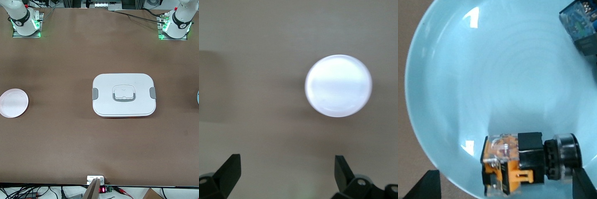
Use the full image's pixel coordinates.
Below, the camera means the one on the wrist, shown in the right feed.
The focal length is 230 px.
**Required end-effector translation to the blue dish at (526, 63)? Reply in plain English.**
Reaching the blue dish at (526, 63) means the fingers travel 14 millimeters right, 81 millimeters up and 19 millimeters forward.

**how far left-right is the switch at (526, 163) relative to the hand
Reply in plain English.**
The arm's lateral step to align the jaws with the switch at (526, 163) is 13 millimeters right.

